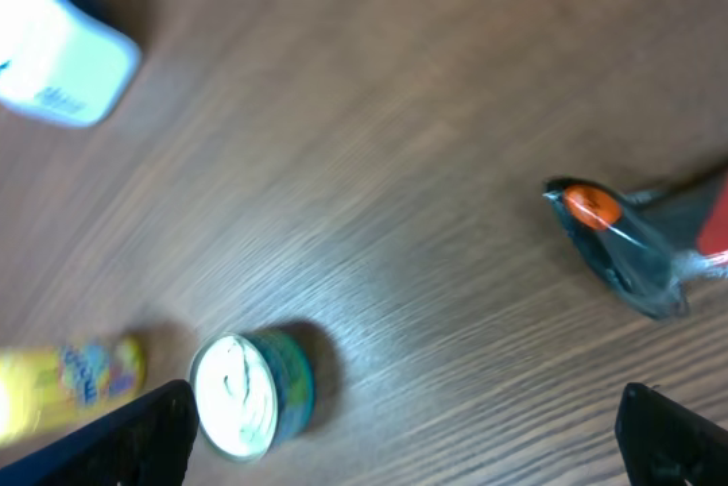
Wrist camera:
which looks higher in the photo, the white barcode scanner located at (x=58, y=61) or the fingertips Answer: the white barcode scanner located at (x=58, y=61)
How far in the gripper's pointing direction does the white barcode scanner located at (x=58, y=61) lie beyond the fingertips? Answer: 26.8 centimeters
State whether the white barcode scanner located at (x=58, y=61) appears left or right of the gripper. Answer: left
